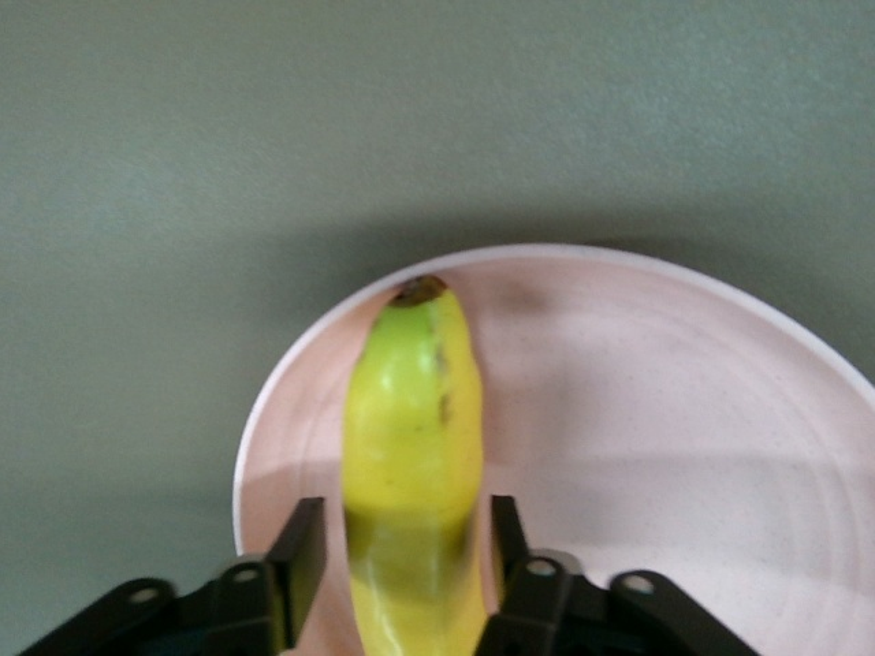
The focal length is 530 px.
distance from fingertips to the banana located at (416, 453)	45 millimetres
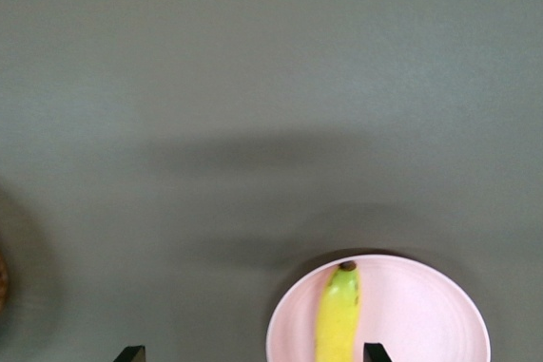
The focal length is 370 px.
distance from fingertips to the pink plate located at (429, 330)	236 millimetres
